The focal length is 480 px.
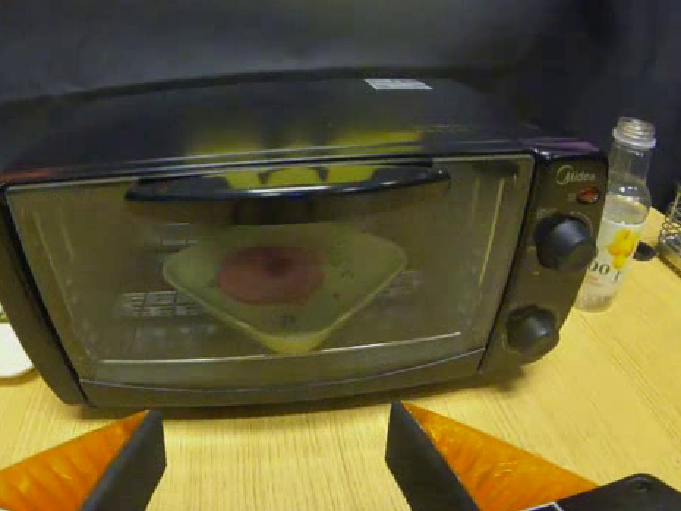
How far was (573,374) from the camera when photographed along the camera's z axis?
1.058 feet

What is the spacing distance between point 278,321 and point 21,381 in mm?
225

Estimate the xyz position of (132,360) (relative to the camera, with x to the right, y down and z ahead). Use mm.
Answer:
(-116, 70, 241)

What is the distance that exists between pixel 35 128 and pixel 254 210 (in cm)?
43.2

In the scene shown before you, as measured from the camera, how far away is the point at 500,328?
0.275 metres

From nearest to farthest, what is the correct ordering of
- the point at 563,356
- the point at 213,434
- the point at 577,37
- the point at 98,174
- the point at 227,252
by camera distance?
the point at 98,174 → the point at 227,252 → the point at 213,434 → the point at 563,356 → the point at 577,37

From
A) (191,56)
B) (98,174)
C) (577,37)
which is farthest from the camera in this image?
(577,37)

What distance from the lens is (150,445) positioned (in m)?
0.130

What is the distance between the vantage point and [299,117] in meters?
0.257

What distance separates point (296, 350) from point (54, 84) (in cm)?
44.8

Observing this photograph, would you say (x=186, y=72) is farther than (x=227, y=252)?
Yes

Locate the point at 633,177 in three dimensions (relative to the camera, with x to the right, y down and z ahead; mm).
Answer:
(244, -66, 326)

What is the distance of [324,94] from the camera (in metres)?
0.319

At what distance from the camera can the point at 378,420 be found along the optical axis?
0.291m

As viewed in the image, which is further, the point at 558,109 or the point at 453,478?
the point at 558,109

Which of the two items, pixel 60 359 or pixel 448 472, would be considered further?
pixel 60 359

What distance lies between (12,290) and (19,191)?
63mm

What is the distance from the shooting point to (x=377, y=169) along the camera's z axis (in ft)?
0.647

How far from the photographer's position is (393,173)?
0.198 m

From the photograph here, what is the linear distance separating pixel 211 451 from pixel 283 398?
2.36 inches

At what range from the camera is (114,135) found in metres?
0.233

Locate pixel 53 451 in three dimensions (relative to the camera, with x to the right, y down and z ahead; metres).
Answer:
(-0.079, 0.066, 0.105)

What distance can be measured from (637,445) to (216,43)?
59.5 cm
